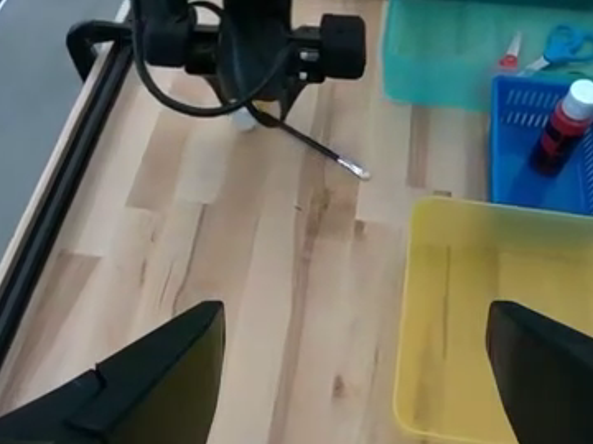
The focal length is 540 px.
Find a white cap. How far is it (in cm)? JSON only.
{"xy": [582, 101], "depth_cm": 43.6}
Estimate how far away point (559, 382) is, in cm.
8.1
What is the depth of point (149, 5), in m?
0.36
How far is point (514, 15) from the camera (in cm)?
62.6
